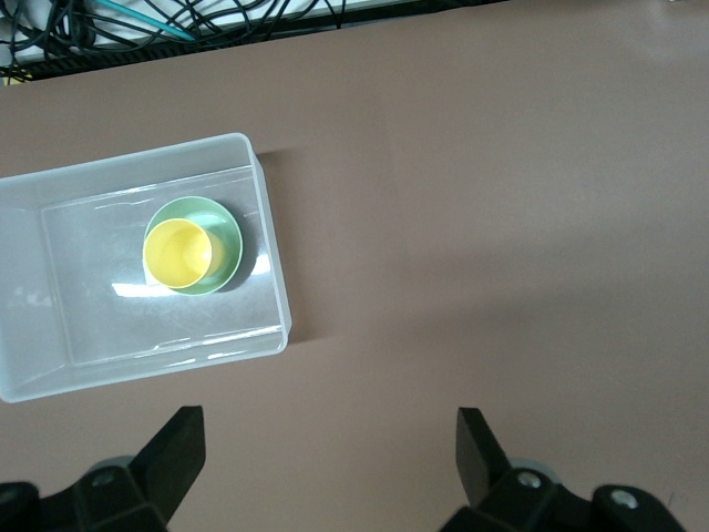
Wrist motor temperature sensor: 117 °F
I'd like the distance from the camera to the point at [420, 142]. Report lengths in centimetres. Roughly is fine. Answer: 56 cm.
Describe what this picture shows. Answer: A clear plastic bin holding a yellow cup and a green bowl sits on a beige surface, with black gripper fingers at the bottom and a tangle of cables at the top left.
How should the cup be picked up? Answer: Grip its rim gently
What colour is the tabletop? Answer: Light brown or beige
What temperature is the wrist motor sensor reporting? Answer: The wrist motor sensor reports 117 °F.
